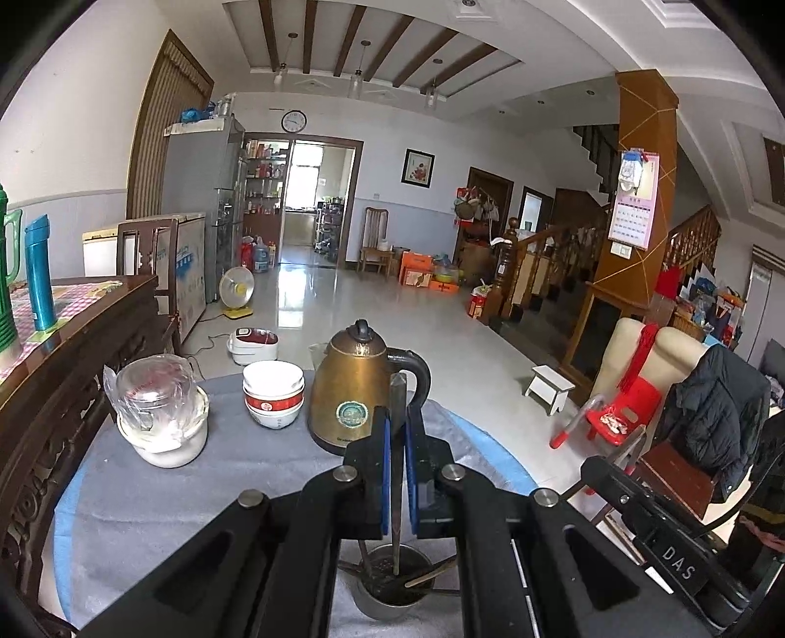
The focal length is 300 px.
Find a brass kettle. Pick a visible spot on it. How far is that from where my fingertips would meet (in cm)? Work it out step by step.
Where the fingertips would meet: at (391, 415), depth ≈ 13.1 cm
Brass kettle: at (353, 375), depth ≈ 47.5 cm
Forward = object depth − fingertip depth = 47.5 − 13.1 = 34.4 cm
Right of the fingertips ≈ -6.2 cm
Down from the fingertips ≈ 2.7 cm
Total distance = √(forward² + right² + down²) = √(34.4² + (-6.2)² + 2.7²) = 35.1 cm
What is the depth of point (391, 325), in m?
2.810
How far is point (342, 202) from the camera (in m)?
4.359
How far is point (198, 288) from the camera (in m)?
2.078
